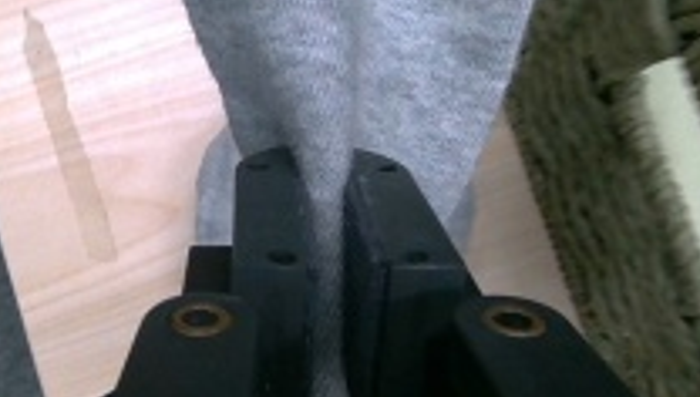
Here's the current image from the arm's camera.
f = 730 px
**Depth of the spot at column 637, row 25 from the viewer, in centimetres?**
~15.0 cm

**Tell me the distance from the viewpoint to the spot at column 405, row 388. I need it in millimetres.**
~86 mm

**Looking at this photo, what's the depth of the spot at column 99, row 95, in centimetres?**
~23.7 cm

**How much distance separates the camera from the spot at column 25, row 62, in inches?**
~9.3 in

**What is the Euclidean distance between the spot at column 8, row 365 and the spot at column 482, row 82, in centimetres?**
~85.1 cm

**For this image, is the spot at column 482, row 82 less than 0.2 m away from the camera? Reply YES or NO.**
YES

